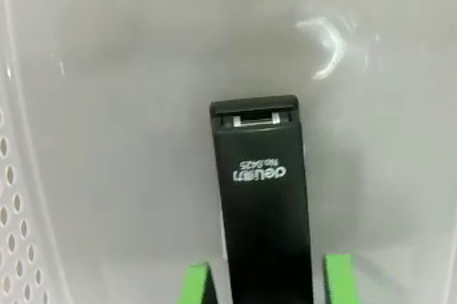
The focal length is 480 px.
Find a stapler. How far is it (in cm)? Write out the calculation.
Position in the image: (264, 255)
Endpoints: (228, 262), (311, 253)
Size in the image = sqrt((311 - 228)^2 + (262 - 253)^2) = 83 px
True size ≈ 2.8 cm
Distance from the camera = focal length * true size / size in the image = 480 * 2.8 / 83 = 16.2 cm
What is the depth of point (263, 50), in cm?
17.5
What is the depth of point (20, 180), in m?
0.180
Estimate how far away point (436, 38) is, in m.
0.174
